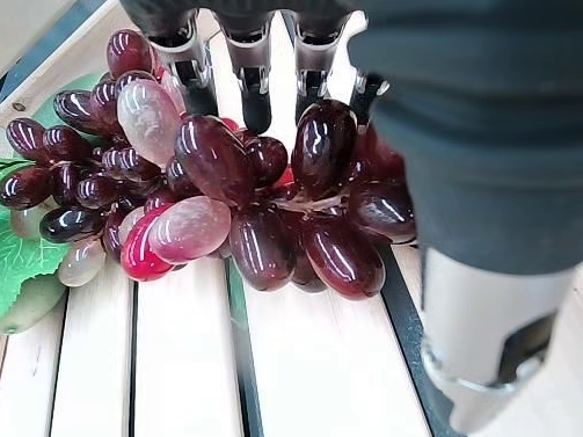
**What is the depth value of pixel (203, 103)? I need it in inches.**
~6.0 inches

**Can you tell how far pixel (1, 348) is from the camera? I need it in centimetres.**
~23.8 centimetres

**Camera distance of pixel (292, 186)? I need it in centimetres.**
~13.0 centimetres

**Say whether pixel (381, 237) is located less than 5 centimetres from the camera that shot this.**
no

